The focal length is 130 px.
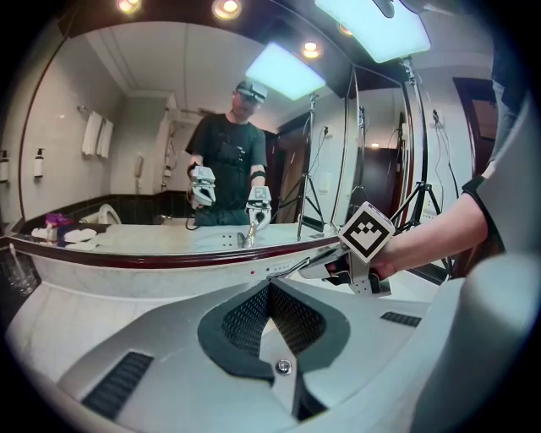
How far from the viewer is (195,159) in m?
0.674

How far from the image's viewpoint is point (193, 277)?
27.2 cm

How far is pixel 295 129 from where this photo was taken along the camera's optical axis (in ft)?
5.107

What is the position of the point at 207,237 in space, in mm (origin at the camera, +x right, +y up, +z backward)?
(-346, -132, -676)

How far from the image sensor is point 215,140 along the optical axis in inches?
27.47

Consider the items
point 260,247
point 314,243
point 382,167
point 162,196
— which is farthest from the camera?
point 162,196

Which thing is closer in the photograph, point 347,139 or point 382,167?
point 382,167

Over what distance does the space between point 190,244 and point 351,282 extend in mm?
650

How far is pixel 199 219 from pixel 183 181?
144.9 cm

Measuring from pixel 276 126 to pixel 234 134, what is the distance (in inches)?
50.01

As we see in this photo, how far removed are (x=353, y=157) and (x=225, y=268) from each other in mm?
1055

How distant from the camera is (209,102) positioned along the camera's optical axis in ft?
4.412

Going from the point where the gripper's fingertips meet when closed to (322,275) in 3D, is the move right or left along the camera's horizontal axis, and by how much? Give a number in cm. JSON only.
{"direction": "right", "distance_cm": 9.6}

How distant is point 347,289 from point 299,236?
318 millimetres

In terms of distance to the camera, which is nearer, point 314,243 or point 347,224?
point 347,224

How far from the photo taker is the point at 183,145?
161.7cm

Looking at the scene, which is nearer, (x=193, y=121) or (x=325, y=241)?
(x=325, y=241)

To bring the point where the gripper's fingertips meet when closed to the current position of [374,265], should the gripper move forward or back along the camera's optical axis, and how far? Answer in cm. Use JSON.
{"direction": "forward", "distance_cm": 4.9}

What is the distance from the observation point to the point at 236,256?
1.046 feet

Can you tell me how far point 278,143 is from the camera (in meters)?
1.747

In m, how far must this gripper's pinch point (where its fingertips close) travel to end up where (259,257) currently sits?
0.255

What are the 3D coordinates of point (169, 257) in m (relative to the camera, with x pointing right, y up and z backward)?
(-0.225, -0.099, -0.239)

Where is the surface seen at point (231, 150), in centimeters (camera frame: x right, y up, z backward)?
(-24.1, 41.5, -75.6)

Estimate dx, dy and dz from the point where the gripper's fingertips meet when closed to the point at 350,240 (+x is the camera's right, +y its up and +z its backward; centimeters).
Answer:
(11.7, 1.3, -6.3)

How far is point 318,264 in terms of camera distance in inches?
8.90

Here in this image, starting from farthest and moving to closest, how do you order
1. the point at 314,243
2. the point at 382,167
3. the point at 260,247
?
the point at 382,167 → the point at 314,243 → the point at 260,247

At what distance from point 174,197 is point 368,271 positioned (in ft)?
7.572
